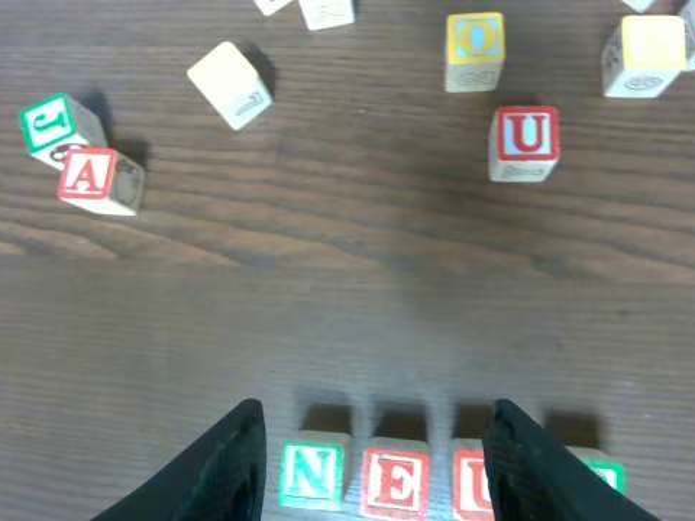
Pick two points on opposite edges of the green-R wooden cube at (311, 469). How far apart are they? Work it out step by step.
True size ≈ 3.2 cm
Edge pixels: (281, 467), (348, 473)
Size in the image = √((348 - 281)² + (473 - 467)²) = 67 px
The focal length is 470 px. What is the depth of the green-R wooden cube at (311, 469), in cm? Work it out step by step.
Distance = focal length · true size / size in the image = 470 · 3.2 / 67 = 22.4 cm
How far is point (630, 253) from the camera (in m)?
0.250
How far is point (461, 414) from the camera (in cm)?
24.5
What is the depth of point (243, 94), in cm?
26.4
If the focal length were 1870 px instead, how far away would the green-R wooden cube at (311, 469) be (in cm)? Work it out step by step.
Distance = focal length · true size / size in the image = 1870 · 3.2 / 67 = 89.3 cm
